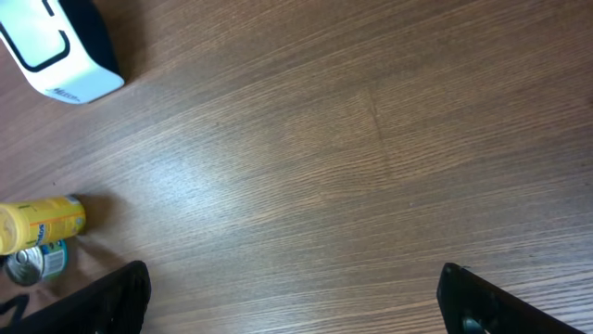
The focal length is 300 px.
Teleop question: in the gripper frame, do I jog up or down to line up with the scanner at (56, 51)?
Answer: You'd move up.
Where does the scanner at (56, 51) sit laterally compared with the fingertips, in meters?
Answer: Looks like 0.259 meters to the left.
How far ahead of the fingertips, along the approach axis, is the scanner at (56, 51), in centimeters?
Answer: Still 27.0 centimeters.
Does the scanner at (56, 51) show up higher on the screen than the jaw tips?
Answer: Yes.
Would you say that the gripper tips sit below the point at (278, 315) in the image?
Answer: No.
